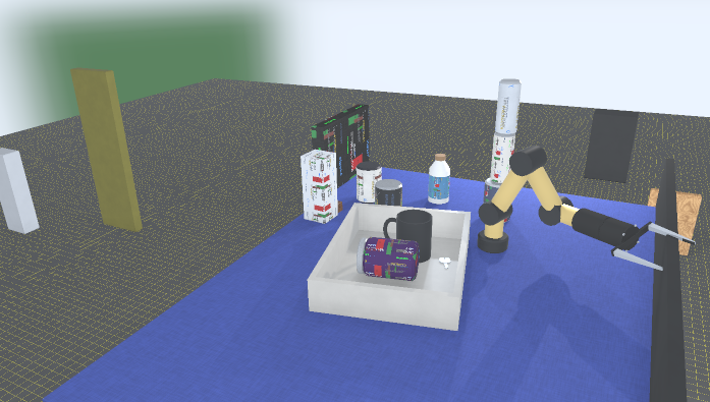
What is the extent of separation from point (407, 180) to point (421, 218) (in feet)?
1.595

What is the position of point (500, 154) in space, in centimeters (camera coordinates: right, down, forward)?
(37.5, -12.0, 143.7)

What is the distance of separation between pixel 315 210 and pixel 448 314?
1.889 ft

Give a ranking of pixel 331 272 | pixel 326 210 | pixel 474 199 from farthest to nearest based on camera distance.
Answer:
1. pixel 474 199
2. pixel 326 210
3. pixel 331 272

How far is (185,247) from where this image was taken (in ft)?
9.239

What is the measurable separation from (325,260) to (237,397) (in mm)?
361

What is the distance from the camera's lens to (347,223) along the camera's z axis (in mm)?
1349

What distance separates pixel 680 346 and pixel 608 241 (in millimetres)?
398

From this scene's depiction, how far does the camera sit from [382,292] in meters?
1.073

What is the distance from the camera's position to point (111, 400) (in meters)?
0.900

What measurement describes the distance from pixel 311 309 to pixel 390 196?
0.449 meters

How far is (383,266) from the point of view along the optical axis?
1.196 metres

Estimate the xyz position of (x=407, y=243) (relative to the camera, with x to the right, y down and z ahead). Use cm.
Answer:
(11.5, 9.3, 120.6)

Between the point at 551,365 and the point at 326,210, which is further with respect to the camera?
the point at 326,210

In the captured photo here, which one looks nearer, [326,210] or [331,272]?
[331,272]

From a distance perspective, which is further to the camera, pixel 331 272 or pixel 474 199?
pixel 474 199

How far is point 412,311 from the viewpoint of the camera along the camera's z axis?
1.074 m

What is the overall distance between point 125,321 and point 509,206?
5.454ft

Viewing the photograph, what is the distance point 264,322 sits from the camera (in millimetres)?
1099

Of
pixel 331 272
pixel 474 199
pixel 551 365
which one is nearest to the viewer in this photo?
pixel 551 365

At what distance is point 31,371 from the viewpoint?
6.382ft

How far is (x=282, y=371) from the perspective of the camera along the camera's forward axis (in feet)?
3.156

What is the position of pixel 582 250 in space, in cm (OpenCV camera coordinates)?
(54.9, 12.1, 135.5)
